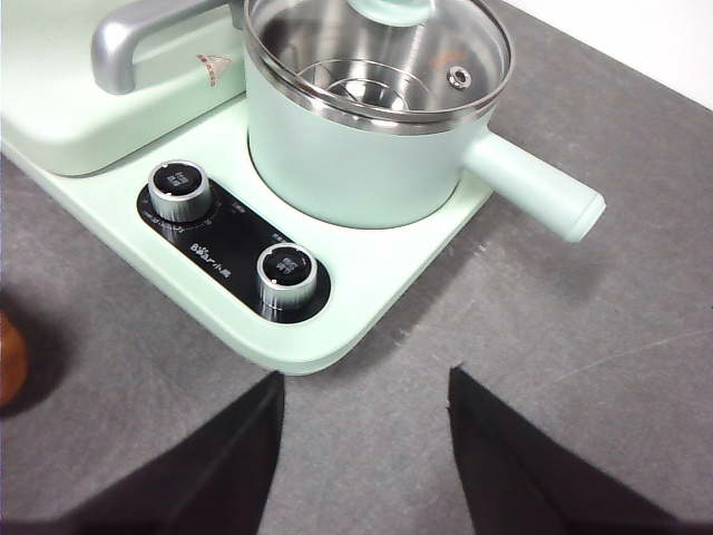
- estimated depth of the surface at (74, 326): 312 mm.
- farther from lens, the surface at (189, 119) or the surface at (411, 506): The surface at (189, 119).
- the surface at (232, 266) distance from lens: 289 mm.
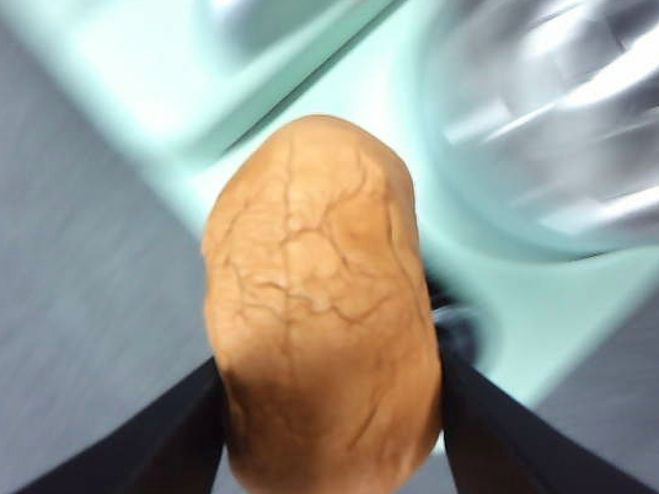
- estimated depth of the surface at (196, 231): 318 mm.
- farther from lens, the surface at (440, 252) or the surface at (457, 376): The surface at (440, 252).
- the surface at (214, 82) distance from lens: 232 mm.
